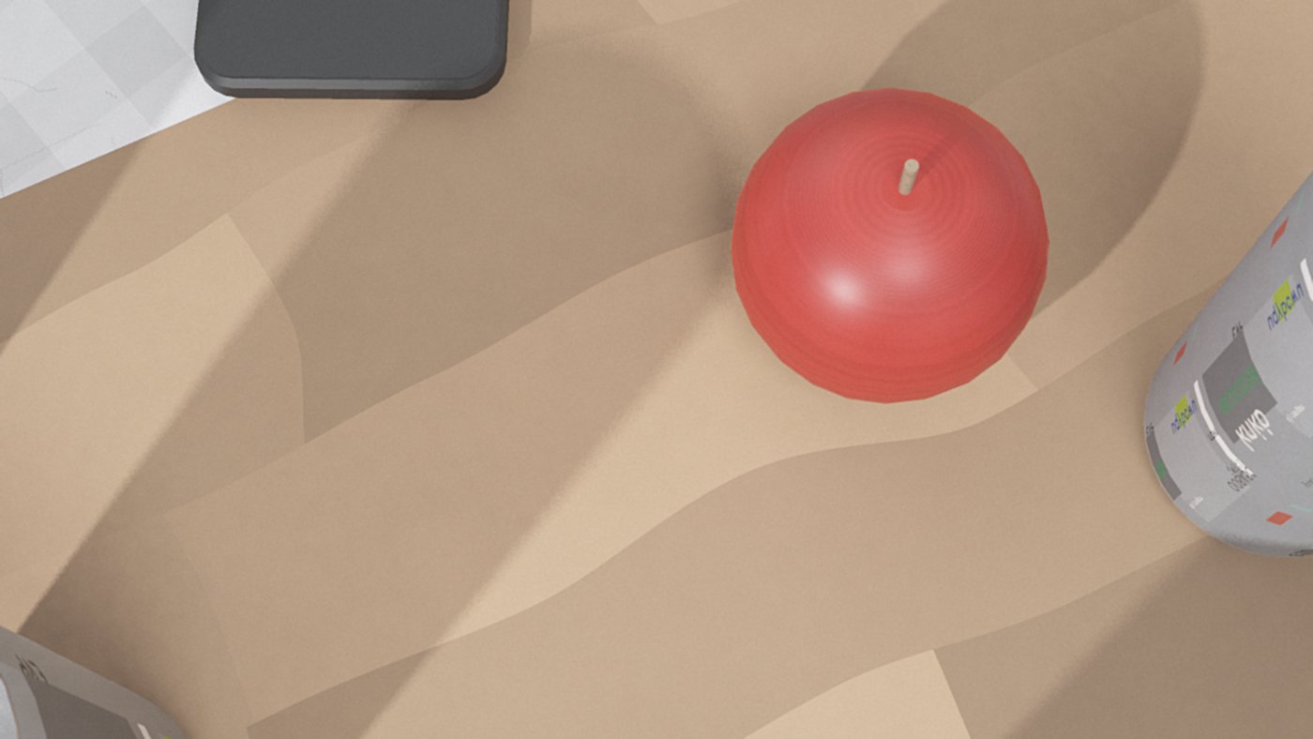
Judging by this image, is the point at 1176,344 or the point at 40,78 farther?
the point at 40,78

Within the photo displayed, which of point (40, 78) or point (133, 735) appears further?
point (40, 78)

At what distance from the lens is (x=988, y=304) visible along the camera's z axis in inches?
13.52

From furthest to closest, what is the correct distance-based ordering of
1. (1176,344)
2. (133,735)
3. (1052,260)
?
(1052,260) → (1176,344) → (133,735)

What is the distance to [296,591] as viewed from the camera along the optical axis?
14.82 inches

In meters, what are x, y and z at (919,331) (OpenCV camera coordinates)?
(0.049, -0.007, 0.342)

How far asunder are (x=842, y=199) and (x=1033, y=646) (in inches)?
3.99

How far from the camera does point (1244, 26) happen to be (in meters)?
0.413

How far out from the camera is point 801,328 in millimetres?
349

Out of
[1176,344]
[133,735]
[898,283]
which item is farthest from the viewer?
[1176,344]

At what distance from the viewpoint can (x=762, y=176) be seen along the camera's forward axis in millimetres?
355

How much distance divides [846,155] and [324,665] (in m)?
0.146

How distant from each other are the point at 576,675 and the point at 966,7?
0.173m

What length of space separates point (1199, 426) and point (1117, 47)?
0.106 meters

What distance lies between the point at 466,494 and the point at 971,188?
0.398 ft

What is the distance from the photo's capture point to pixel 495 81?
16.04 inches

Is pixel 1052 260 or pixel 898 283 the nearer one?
pixel 898 283

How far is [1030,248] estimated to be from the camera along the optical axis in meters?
0.348

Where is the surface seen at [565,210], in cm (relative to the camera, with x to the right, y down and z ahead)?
(-2.0, -3.5, 40.2)

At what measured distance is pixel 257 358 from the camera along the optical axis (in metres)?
0.392

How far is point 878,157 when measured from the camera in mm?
343

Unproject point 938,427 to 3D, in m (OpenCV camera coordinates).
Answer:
(0.059, 0.012, 0.386)

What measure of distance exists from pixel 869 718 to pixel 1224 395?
0.314 feet
